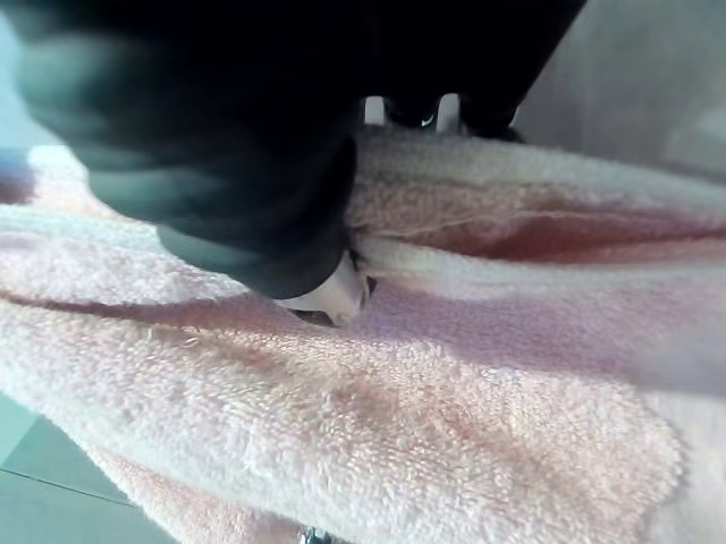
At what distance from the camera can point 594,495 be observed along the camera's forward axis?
125 millimetres

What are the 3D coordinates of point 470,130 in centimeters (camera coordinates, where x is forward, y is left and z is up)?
(11.1, -3.8, 5.0)

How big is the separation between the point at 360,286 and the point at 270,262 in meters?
0.032

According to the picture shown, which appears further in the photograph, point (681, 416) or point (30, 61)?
point (681, 416)

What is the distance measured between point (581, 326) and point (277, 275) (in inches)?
4.74

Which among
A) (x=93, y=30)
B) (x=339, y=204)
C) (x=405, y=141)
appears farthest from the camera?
(x=405, y=141)

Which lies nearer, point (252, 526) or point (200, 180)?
point (200, 180)

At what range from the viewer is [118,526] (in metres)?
0.129

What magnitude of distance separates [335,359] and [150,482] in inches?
3.13

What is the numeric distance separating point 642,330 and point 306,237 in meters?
0.141

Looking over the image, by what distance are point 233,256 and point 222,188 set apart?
0.019 meters

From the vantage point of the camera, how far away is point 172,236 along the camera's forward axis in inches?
2.61

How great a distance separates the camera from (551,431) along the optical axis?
0.126 meters

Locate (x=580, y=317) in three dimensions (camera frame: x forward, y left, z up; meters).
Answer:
(0.132, -0.088, -0.013)

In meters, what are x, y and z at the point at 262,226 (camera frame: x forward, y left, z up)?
(0.064, 0.017, 0.011)

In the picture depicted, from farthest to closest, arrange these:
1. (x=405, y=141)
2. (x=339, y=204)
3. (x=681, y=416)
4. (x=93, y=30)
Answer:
(x=681, y=416) → (x=405, y=141) → (x=339, y=204) → (x=93, y=30)

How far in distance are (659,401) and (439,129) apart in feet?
0.444

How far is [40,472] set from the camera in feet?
0.436

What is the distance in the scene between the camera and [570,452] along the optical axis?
0.127m

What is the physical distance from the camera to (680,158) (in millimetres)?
152

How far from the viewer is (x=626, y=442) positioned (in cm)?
13.0

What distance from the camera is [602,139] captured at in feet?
0.485
